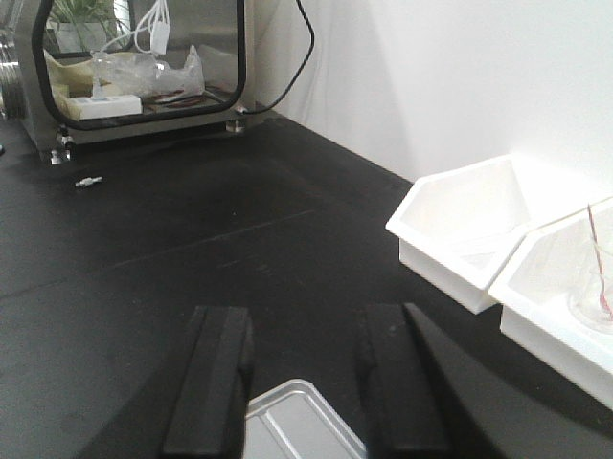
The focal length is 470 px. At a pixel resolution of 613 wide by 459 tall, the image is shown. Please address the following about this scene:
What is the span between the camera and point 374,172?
0.904 m

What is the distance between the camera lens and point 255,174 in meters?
0.875

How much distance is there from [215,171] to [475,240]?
471 mm

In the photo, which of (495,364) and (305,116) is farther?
(305,116)

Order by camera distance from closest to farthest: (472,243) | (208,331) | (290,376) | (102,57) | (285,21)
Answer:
(208,331) < (290,376) < (472,243) < (102,57) < (285,21)

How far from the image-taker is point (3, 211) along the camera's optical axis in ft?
2.360

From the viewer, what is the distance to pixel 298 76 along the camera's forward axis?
3.603 feet

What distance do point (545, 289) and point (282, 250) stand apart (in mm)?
326

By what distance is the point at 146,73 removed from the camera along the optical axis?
103.8 cm

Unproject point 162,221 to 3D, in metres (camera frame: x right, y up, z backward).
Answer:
(-0.216, -0.011, -0.710)

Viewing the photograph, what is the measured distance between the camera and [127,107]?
97.6cm

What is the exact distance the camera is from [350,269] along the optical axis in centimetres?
62.3

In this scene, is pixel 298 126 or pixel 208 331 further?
pixel 298 126

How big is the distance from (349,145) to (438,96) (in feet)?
0.851

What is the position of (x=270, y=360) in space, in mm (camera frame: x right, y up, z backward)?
(-36, -147, -476)

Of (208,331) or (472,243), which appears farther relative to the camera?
(472,243)

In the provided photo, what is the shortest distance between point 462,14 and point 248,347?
29.01 inches

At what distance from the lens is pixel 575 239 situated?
529 mm

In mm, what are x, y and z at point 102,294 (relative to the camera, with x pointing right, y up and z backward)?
(-238, -93, -555)

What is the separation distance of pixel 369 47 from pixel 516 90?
0.312 meters

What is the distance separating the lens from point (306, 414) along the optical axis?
1.374ft

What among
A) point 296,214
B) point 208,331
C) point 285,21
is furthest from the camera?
point 285,21

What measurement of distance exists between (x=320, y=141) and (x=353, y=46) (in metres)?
0.214
